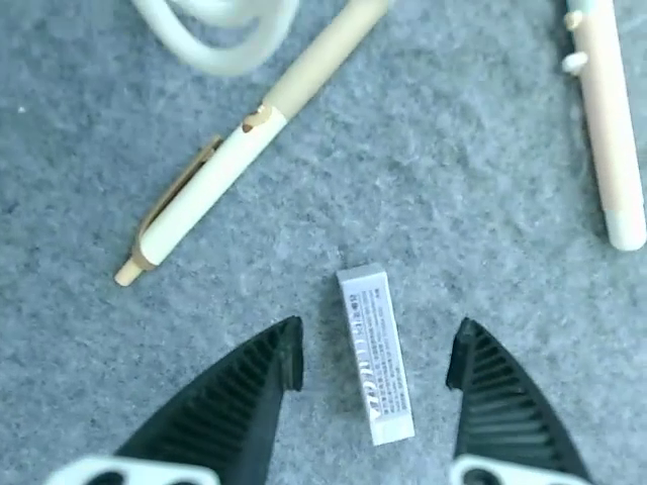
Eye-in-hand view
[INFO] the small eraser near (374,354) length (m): 0.06
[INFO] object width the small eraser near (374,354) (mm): 15
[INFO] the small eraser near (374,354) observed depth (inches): 6
